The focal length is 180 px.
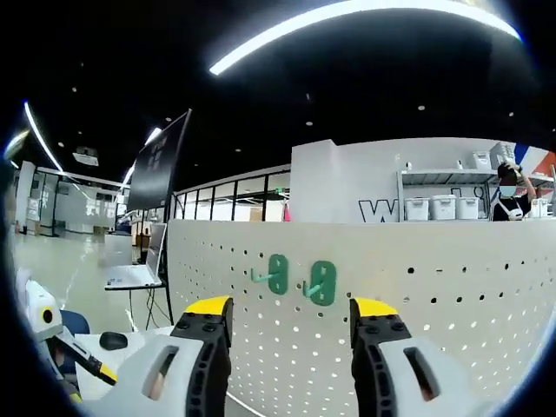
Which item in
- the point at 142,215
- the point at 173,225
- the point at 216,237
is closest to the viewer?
the point at 216,237

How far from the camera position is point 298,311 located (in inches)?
6.75

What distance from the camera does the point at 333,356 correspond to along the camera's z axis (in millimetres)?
143

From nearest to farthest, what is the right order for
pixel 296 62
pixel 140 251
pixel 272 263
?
1. pixel 272 263
2. pixel 296 62
3. pixel 140 251

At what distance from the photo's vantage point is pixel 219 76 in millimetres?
1388

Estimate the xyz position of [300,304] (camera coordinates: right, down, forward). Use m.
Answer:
(0.012, 0.093, 0.172)

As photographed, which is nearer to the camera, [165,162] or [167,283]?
[165,162]

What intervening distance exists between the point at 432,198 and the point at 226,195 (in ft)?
14.428

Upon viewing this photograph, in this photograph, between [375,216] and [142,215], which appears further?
[142,215]

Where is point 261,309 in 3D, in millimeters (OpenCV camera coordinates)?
(-31, 115, 197)

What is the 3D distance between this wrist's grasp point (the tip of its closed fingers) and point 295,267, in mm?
51

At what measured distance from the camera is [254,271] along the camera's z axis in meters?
0.208

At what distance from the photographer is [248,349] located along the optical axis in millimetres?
205

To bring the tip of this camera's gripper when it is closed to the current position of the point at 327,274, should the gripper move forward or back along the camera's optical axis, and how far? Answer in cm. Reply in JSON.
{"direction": "forward", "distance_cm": 3.3}

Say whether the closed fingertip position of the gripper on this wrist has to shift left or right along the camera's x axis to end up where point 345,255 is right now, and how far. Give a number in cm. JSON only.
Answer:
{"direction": "right", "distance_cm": 3.9}

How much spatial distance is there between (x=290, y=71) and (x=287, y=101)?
0.518 metres

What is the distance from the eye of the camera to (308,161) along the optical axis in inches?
113.07

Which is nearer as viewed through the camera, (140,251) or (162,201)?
(162,201)

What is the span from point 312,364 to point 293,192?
2839mm

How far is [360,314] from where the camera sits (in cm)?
8.5

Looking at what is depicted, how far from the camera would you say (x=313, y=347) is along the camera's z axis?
0.156 metres

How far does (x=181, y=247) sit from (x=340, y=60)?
210.4 cm

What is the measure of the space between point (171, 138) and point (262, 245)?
61.8 cm

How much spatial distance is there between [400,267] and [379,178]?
260.9 centimetres

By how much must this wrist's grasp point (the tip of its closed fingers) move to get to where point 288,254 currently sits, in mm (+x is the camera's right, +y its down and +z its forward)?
(-11, -14, 58)

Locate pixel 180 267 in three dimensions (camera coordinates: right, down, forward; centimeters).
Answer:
(-22.6, 11.2, 32.6)

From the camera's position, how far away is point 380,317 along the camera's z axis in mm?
77
